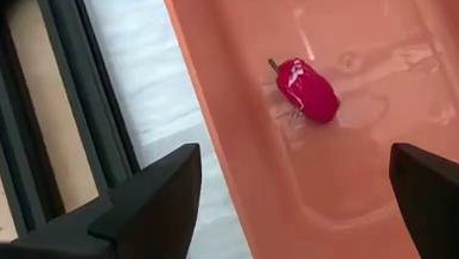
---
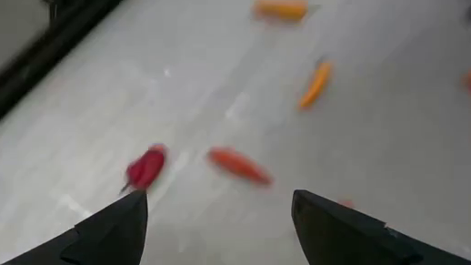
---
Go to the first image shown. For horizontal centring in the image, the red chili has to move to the left.
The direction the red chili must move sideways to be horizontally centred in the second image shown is right.
